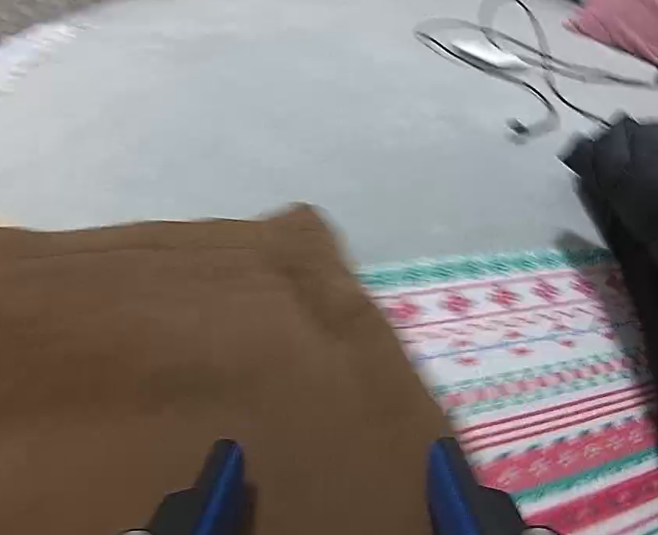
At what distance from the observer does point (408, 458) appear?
0.14 meters

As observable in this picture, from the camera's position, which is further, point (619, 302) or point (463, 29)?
point (463, 29)

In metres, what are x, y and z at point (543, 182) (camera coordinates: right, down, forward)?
(0.167, -0.070, 0.345)

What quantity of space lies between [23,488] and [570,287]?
288mm

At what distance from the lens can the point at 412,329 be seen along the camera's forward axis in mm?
232

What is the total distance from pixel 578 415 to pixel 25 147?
51.2 centimetres

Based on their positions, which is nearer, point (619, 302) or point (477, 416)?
point (477, 416)

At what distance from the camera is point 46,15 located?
5.058 feet

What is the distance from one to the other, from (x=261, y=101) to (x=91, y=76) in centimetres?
29.4

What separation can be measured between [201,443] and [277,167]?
0.24 meters

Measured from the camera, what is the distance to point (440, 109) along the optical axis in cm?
43.9

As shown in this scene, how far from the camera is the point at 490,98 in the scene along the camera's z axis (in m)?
0.47

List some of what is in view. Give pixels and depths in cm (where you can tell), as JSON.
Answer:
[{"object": "wide bed", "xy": [221, 92], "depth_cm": 47.2}, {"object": "dark cable", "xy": [540, 62]}]

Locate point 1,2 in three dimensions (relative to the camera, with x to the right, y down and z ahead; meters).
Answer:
(-1.278, -1.093, 1.339)

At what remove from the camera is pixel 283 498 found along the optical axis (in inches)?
5.02

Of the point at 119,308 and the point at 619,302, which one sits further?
the point at 619,302

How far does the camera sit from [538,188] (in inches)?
13.26

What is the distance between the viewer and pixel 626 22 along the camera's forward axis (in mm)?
776
